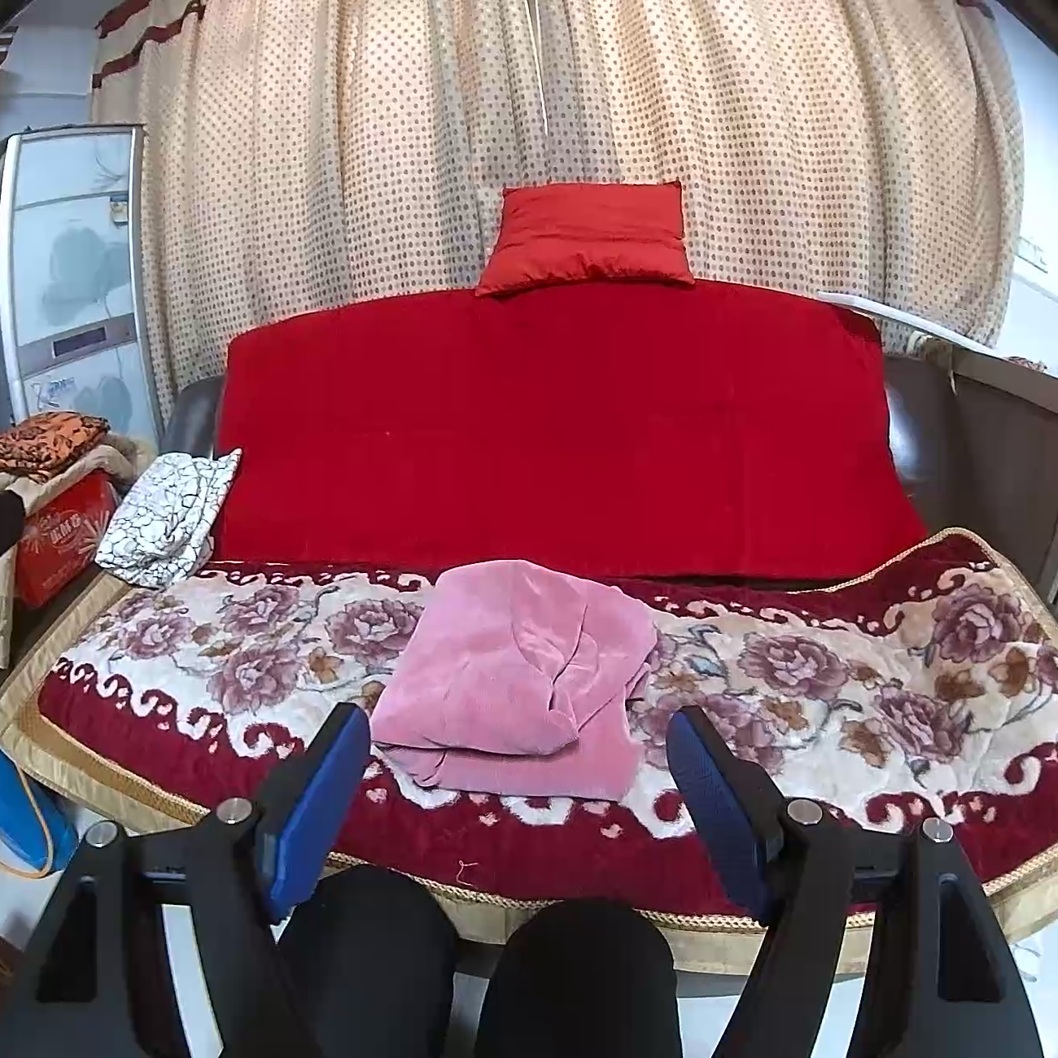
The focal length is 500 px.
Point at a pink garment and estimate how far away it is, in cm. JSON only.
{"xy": [522, 676], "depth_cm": 38.3}
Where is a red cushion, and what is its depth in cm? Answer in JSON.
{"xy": [587, 237], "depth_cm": 80.9}
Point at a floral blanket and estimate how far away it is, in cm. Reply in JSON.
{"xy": [872, 676], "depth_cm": 48.1}
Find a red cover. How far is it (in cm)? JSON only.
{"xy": [554, 424], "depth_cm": 80.4}
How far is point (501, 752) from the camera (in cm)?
35.6
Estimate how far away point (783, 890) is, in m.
0.061
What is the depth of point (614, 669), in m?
0.435
